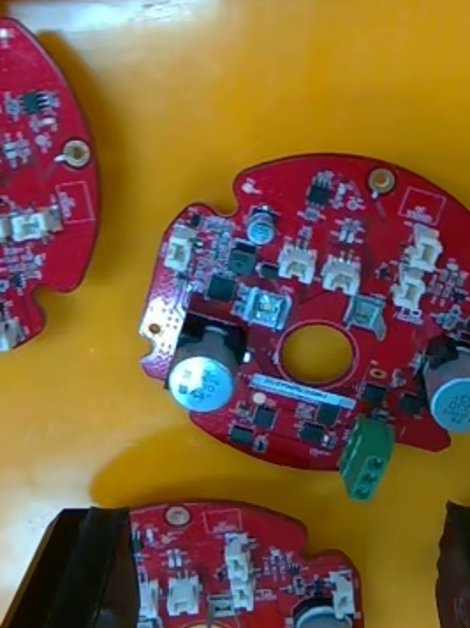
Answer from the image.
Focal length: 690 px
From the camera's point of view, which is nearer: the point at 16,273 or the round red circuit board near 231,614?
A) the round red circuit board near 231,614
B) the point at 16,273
B
